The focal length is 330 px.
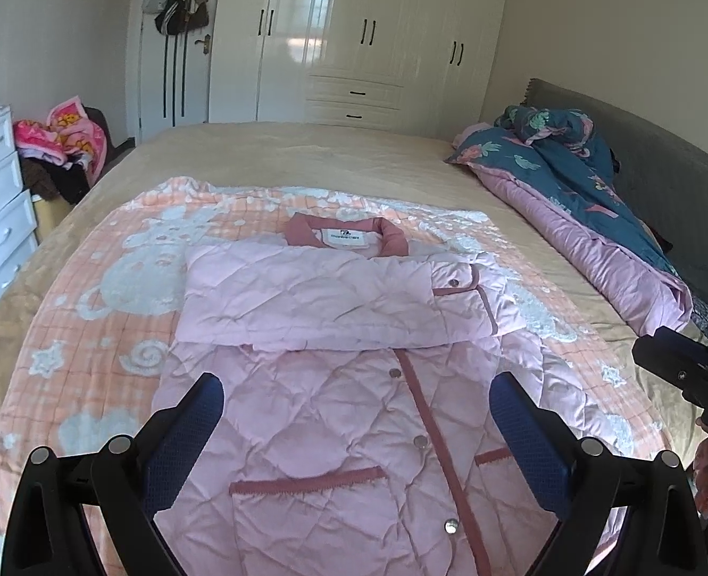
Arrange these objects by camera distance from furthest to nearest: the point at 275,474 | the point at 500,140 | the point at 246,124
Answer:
the point at 246,124, the point at 500,140, the point at 275,474

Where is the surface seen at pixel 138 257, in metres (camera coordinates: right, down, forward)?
(-0.391, -0.055, 0.501)

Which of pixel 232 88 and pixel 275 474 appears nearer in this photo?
pixel 275 474

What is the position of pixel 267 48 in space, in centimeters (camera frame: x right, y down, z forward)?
(-65.4, -181.6, 193.5)

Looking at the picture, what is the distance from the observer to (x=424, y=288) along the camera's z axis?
0.474m

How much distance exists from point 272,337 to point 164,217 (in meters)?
0.453

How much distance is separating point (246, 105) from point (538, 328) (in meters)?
2.548

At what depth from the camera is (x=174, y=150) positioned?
1.015 m

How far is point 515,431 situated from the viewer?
8.6cm

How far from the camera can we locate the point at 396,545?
21.9cm

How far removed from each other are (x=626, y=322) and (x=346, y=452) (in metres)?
0.762

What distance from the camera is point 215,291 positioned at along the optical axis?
393 millimetres

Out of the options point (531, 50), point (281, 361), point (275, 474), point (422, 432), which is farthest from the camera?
point (531, 50)

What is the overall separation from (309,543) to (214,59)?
2.769 meters

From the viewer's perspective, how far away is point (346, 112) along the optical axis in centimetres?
241.3

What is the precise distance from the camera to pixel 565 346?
1.626 feet

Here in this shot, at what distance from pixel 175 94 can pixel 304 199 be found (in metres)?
2.752

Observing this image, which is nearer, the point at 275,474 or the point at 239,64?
the point at 275,474

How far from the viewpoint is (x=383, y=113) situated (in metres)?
2.476

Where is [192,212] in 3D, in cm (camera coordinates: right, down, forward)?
(-35.9, -16.8, 65.5)

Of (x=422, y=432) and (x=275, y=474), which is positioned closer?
(x=275, y=474)

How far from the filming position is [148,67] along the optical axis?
2.093 m

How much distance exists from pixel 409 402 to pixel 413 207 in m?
0.610
